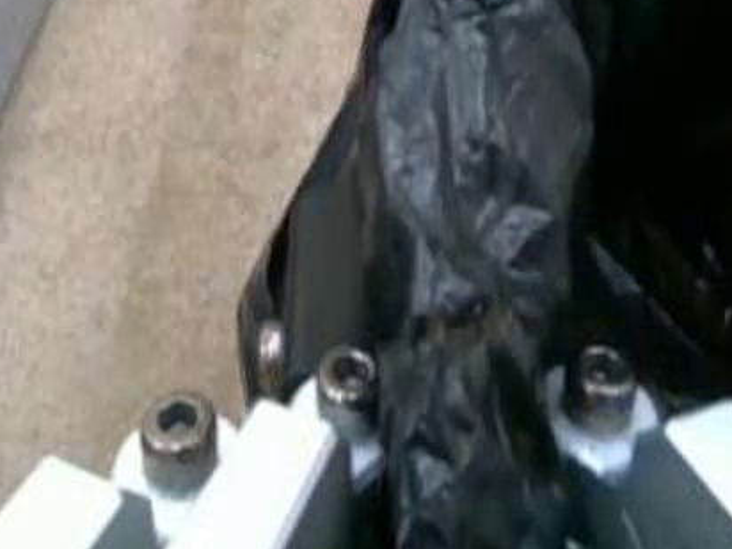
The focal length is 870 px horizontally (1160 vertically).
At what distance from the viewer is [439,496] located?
3.80 inches

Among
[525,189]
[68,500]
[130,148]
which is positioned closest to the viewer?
[68,500]

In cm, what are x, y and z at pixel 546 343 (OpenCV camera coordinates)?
(2.1, 0.6, 10.2)

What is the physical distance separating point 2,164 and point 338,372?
54.8 centimetres

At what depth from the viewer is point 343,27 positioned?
2.174ft

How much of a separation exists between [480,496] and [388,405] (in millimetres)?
13

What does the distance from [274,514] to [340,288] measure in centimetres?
3.7

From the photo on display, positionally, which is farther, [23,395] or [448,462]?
[23,395]

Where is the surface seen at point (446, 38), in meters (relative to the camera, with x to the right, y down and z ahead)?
(0.011, -0.024, 0.117)

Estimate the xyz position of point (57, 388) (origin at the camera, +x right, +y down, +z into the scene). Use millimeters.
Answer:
(-177, 48, 500)

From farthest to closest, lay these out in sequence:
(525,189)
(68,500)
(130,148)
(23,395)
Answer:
(130,148)
(23,395)
(525,189)
(68,500)

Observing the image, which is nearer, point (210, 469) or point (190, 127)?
point (210, 469)

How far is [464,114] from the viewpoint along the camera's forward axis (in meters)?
0.11

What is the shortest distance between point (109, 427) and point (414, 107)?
1.340ft

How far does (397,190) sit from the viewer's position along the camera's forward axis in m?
0.11

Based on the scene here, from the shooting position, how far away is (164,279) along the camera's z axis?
0.54 metres

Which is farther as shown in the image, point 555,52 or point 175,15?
point 175,15

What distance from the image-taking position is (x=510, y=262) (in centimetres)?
10.4

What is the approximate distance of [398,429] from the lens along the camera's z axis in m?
0.10

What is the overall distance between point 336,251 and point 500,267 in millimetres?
26

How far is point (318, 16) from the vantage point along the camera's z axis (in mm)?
668

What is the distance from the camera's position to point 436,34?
0.12m
